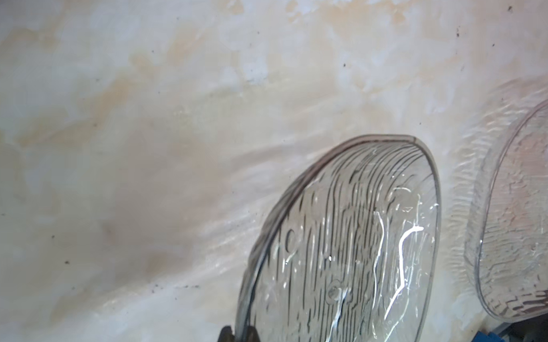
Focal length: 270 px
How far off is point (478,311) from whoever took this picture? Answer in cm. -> 22.9 cm or so.
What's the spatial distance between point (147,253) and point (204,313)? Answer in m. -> Looks like 0.043 m.
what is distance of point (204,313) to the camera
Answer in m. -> Looks like 0.130 m.
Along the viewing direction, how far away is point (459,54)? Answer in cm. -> It's about 17.9 cm away.
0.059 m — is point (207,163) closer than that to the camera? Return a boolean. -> false
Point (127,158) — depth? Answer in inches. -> It's about 4.2 in away.
